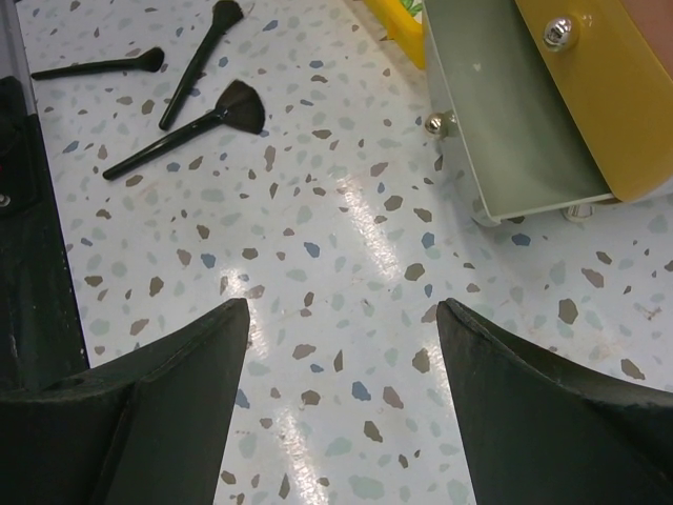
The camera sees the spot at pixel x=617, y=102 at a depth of 245 mm.
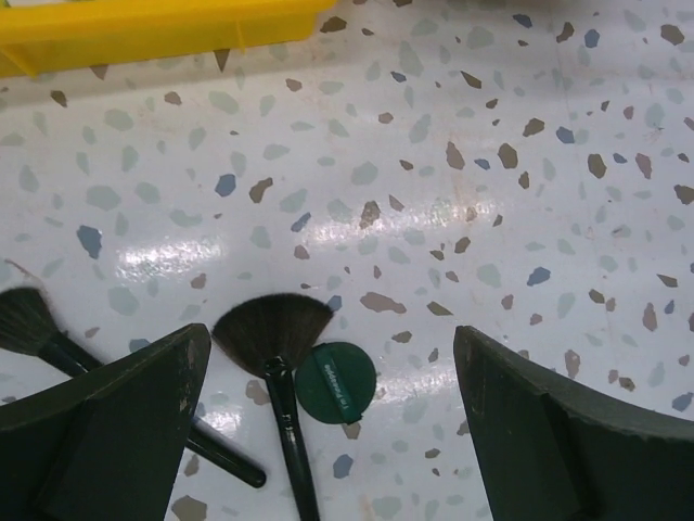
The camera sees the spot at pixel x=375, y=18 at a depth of 296 mm.
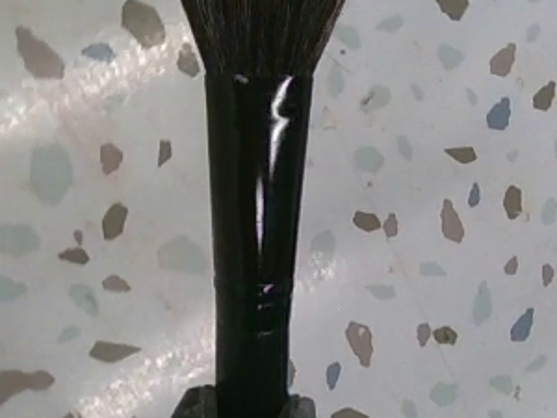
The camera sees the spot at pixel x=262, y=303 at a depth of 130 mm.
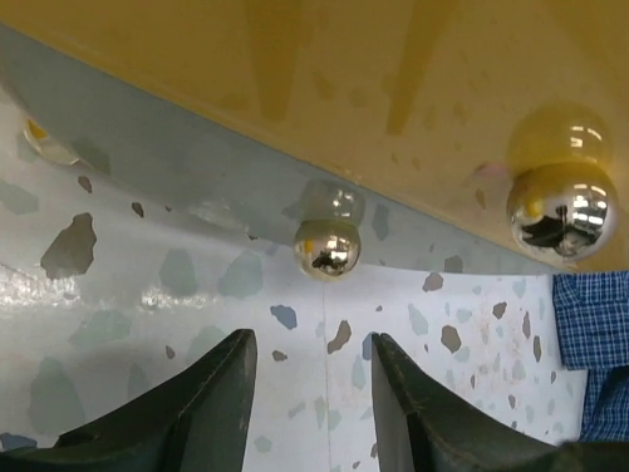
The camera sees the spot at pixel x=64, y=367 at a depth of 163 mm.
